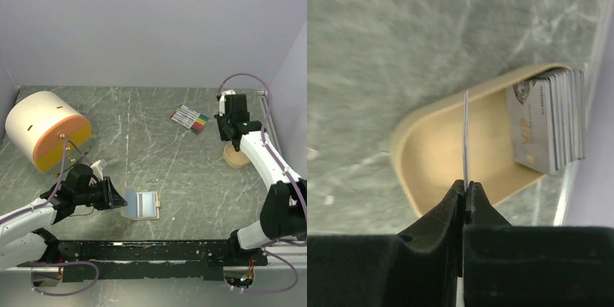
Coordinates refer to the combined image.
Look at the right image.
[INFO] the credit cards near 549,122 distance from viewpoint: 23.7 cm
[INFO] the credit cards near 549,122 real width: 6.9 cm
